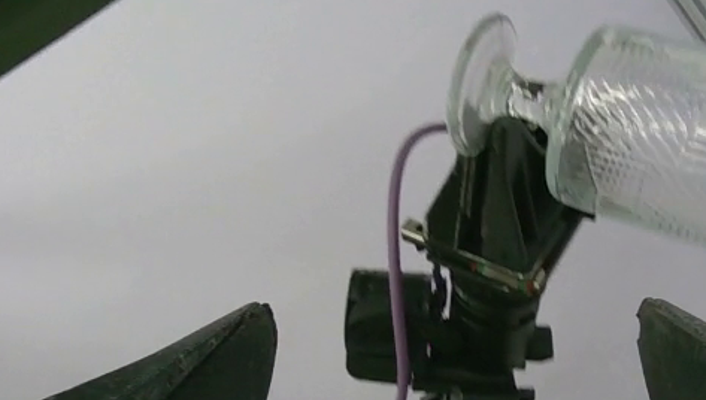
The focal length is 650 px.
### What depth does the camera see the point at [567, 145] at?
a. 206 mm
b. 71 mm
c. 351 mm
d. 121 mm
a

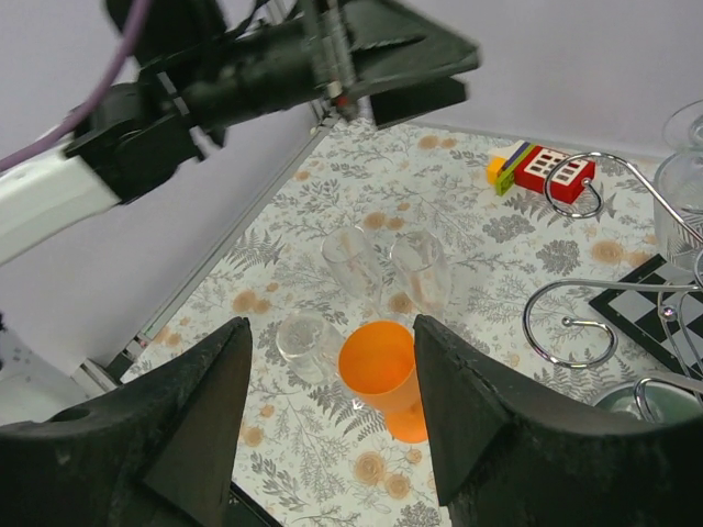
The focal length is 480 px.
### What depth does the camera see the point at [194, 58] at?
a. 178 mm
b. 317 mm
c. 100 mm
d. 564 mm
b

